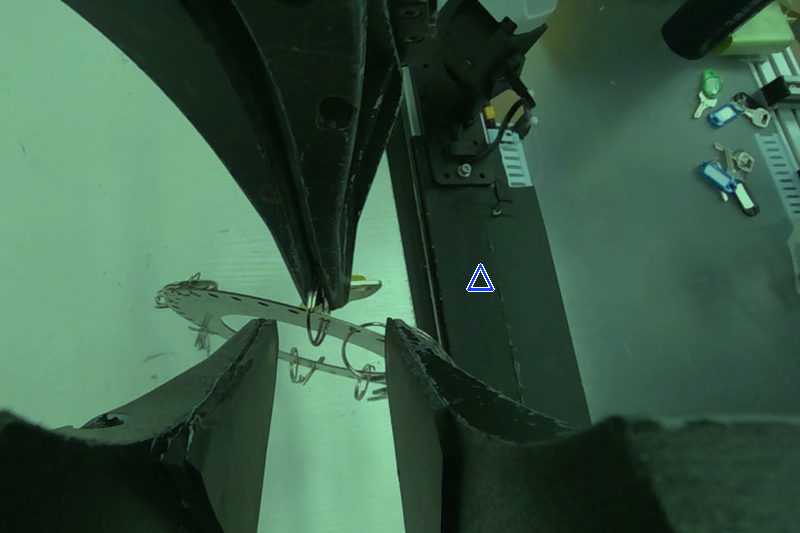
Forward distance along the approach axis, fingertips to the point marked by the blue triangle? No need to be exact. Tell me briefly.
That'd be 22 cm.

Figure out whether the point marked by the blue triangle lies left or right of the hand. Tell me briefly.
Looks like right.

